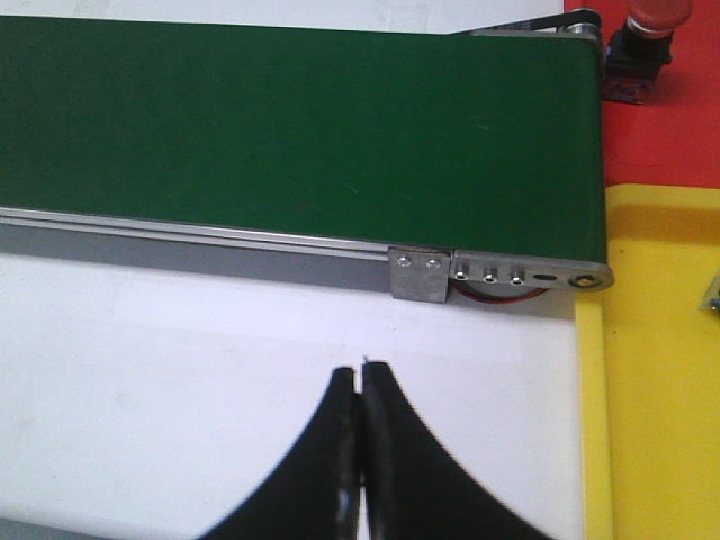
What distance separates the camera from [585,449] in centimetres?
28.2

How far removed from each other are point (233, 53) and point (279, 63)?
0.107ft

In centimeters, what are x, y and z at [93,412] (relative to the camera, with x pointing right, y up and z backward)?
(-15.9, -9.4, -33.9)

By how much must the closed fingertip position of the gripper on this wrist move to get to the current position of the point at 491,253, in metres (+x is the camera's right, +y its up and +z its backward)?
(0.066, 0.034, -0.168)

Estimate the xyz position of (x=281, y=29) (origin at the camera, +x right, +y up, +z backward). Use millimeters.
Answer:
(-49, 148, -363)

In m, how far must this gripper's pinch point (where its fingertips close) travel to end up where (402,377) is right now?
0.220

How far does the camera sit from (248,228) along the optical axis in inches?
11.95

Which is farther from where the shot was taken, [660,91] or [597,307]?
[660,91]

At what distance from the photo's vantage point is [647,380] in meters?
0.316

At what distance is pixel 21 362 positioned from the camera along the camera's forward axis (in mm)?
358

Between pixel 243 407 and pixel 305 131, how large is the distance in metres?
0.169

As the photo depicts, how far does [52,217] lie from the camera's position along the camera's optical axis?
32.2 centimetres

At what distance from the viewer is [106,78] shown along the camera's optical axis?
360 mm

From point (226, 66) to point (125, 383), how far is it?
0.682 feet

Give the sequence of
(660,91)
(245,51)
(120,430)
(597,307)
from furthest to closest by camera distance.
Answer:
(660,91)
(245,51)
(120,430)
(597,307)

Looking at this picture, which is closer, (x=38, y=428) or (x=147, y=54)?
(x=38, y=428)

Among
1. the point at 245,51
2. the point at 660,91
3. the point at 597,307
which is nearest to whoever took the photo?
the point at 597,307

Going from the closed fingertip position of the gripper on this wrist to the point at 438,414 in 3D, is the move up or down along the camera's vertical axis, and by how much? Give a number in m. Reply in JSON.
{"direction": "down", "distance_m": 0.059}

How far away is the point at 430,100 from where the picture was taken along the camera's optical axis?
0.330 m

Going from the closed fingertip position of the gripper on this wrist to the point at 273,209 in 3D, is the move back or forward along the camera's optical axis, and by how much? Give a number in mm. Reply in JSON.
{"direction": "forward", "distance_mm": 191}

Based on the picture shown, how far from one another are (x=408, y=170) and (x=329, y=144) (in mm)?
50

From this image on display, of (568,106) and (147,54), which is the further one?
(147,54)

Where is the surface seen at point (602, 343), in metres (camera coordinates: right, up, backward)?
(0.133, -0.047, -0.302)

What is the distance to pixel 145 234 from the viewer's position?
12.60 inches

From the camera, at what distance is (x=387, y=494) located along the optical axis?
2.74 inches

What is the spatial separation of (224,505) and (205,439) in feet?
0.126

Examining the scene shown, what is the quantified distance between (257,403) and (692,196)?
0.940 ft
